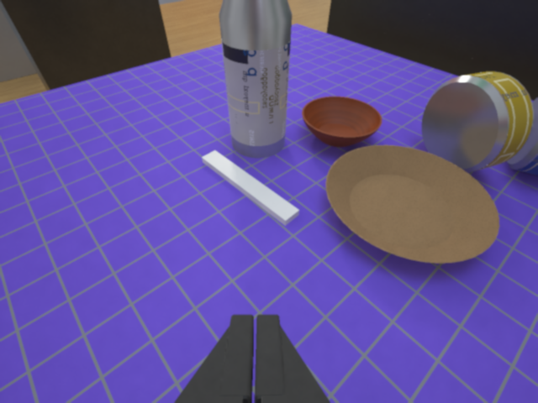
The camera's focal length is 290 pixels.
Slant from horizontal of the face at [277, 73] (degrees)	90 deg
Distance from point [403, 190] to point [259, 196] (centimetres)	13.0 centimeters
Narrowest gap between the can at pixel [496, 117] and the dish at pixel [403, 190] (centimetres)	0.7 centimeters
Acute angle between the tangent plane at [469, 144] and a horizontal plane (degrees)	90 deg
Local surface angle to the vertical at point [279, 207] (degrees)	90 deg
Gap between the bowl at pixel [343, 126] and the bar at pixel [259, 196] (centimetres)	7.9 centimeters
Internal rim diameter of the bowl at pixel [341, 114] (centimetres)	7.9 centimeters
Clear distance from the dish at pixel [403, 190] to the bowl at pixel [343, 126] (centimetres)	1.0 centimeters
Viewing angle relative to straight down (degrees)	44 deg
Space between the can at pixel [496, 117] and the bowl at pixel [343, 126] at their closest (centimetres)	3.8 centimeters
